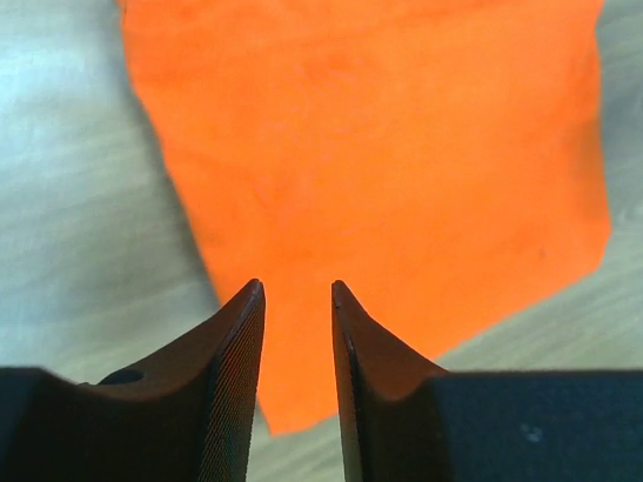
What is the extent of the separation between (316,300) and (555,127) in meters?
0.162

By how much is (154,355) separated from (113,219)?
111mm

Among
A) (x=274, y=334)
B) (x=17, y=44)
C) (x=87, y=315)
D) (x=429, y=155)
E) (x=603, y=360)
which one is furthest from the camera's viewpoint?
(x=603, y=360)

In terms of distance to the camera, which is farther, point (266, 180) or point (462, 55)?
point (462, 55)

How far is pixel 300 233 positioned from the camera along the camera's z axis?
8.03 inches

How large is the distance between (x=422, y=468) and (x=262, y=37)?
0.588ft

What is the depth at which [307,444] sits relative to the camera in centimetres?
24.4

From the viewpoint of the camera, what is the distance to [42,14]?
0.156 metres

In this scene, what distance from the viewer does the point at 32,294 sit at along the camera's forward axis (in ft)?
0.573

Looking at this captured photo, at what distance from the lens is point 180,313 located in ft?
0.655

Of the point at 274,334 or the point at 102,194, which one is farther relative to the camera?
the point at 274,334

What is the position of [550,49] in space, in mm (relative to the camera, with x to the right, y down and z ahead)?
(121, -101, 241)

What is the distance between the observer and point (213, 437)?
0.076 m

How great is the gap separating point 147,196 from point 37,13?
7.3 centimetres

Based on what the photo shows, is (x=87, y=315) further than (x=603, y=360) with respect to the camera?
No

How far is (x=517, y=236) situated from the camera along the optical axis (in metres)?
0.253

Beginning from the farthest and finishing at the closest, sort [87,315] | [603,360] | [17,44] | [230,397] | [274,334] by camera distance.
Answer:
[603,360] → [274,334] → [87,315] → [17,44] → [230,397]

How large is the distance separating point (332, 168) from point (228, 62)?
6.2 cm

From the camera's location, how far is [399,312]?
9.20 inches

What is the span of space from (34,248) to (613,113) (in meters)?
0.314

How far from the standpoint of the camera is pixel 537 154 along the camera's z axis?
0.249 m

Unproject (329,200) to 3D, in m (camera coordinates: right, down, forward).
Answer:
(0.004, -0.018, 0.208)

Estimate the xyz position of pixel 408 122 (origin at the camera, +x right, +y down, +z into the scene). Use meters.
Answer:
(0.041, -0.056, 0.219)
